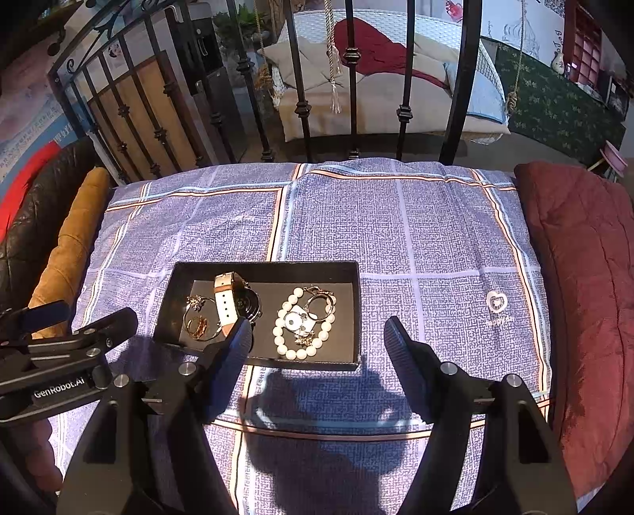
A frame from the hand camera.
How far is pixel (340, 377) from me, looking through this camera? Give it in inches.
8.0 inches
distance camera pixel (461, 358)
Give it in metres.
0.194 metres
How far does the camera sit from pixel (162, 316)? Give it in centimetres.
21.0 centimetres
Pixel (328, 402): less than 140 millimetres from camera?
no
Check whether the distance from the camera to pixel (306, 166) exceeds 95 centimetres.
no
